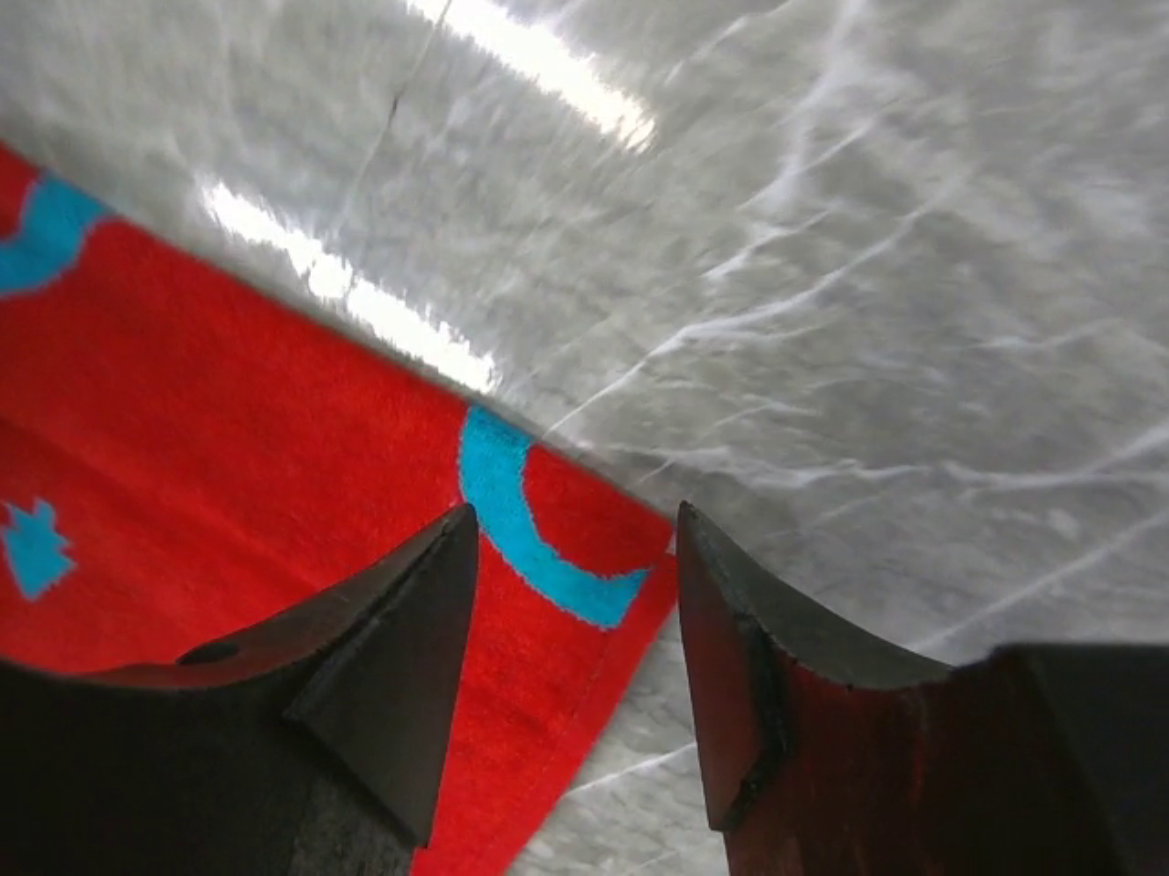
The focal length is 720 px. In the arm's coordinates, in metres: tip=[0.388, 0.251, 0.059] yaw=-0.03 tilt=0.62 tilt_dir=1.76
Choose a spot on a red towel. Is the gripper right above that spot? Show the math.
Red towel: pixel (212, 457)
Where the gripper would land: (607, 457)
Error right in the image ≈ -0.115 m
Error up in the image ≈ -0.004 m
Image right, in the arm's axes = (cos(yaw), sin(yaw)) = (cos(-0.03), sin(-0.03)) = (1.000, -0.030)
Image up, in the arm's axes = (-sin(yaw), cos(yaw)) = (0.030, 1.000)
Move = error right × image right + error up × image up = -0.115 × (1.000, -0.030) + (-0.004) × (0.030, 1.000) = (-0.115, -0.001) m
New position = tip + move = (0.388, 0.251) + (-0.115, -0.001) = (0.273, 0.250) m
Distance to move = √((-0.115)² + (-0.001)²) = 0.115 m
Lined up (within 0.02 m)? 0.115 ≥ 0.02, so no
